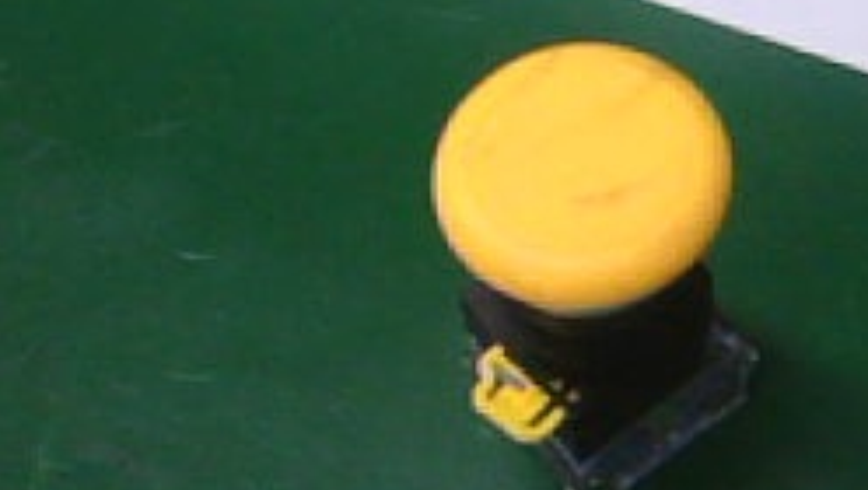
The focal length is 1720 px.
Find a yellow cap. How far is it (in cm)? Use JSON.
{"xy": [579, 183], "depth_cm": 20.1}
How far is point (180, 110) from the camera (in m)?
0.310
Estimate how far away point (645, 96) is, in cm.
20.6
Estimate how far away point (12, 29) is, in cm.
32.2
